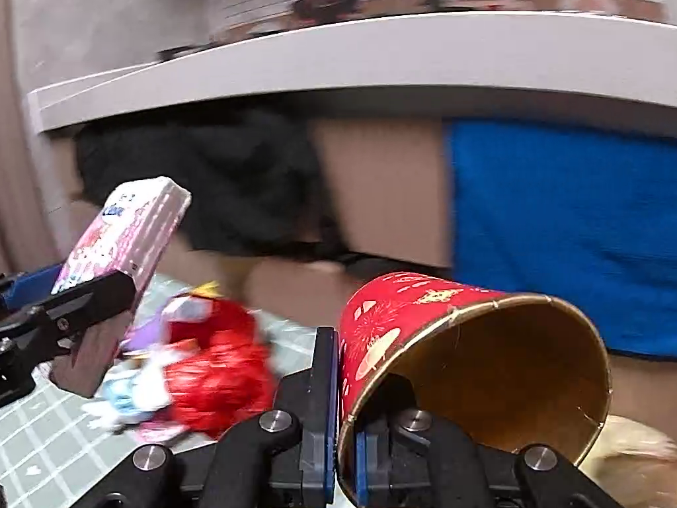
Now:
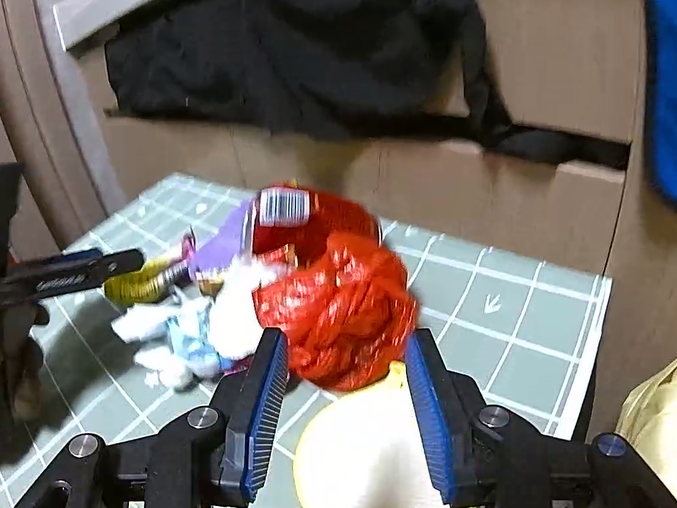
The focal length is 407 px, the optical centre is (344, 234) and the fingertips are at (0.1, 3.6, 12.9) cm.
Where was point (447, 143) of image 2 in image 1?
[316, 262]
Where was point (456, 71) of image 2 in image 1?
[309, 214]
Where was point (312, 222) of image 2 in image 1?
[210, 321]
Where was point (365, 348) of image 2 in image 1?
[238, 411]
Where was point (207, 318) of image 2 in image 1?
[134, 383]
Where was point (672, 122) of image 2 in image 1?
[473, 257]
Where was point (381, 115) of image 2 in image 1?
[265, 241]
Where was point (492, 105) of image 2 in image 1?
[336, 239]
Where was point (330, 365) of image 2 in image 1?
[212, 421]
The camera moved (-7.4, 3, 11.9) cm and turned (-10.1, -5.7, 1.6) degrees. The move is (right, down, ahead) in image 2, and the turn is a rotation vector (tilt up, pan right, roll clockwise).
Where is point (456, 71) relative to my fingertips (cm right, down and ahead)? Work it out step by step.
In image 1: (309, 214)
Lens distortion: too large to triangulate
Estimated depth: about 27.9 cm
Right of the camera: about 8.4 cm
Down from the camera: about -12.2 cm
Offset = (right, down, depth) - fingertips = (8.4, -12.2, 27.9) - (0.1, 3.6, 12.9) = (8.3, -15.8, 15.0) cm
Is that point where the fingertips would close? no
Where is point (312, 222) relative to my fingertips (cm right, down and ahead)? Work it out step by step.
In image 1: (210, 321)
Lens distortion: too large to triangulate
Estimated depth: about 29.8 cm
Right of the camera = (x - centre x) * depth / focal length = (312 - 344) * 29.8 / 407 = -2.3 cm
Down from the camera = (y - centre y) * depth / focal length = (222 - 234) * 29.8 / 407 = -0.9 cm
Offset = (right, down, depth) - fingertips = (-2.3, -0.9, 29.8) - (0.1, 3.6, 12.9) = (-2.4, -4.5, 16.9) cm
Is that point where the fingertips would close? no
